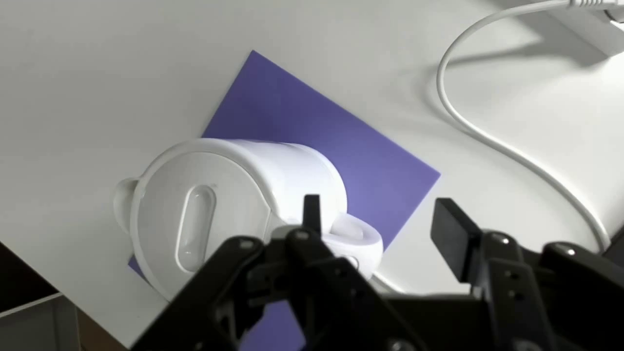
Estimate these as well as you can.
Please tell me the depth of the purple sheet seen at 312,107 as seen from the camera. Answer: about 408 mm
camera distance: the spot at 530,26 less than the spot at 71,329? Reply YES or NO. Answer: YES
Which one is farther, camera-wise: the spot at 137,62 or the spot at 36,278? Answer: the spot at 36,278
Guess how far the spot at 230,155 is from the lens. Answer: about 236 mm
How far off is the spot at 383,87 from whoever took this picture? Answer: about 385 mm
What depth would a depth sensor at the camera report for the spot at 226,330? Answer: about 94 mm
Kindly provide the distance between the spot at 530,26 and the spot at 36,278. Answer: about 1426 mm
